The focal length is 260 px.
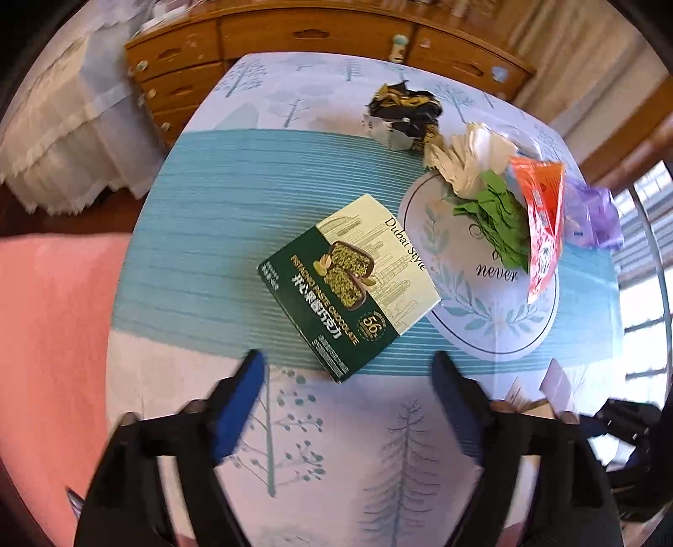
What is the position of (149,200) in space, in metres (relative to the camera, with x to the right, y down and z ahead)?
(-0.196, -0.086, 0.198)

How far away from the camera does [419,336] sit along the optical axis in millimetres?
189

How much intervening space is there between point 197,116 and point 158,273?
0.700 ft

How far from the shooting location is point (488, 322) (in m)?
0.20

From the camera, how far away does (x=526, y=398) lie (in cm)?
18.0

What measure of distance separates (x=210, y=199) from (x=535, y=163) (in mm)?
296

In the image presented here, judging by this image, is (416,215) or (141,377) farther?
(416,215)

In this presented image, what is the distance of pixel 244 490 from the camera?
139mm

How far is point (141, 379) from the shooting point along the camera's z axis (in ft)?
0.50

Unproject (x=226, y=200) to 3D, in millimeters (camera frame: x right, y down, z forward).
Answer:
(-104, -75, 206)

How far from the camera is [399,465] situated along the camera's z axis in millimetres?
158

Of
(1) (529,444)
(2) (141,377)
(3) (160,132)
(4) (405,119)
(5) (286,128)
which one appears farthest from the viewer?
(3) (160,132)

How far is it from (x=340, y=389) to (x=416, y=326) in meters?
0.07

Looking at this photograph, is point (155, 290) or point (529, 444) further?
point (155, 290)

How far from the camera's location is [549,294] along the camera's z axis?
0.21 metres

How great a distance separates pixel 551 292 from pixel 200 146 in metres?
0.42

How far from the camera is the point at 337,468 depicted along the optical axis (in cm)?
15.4
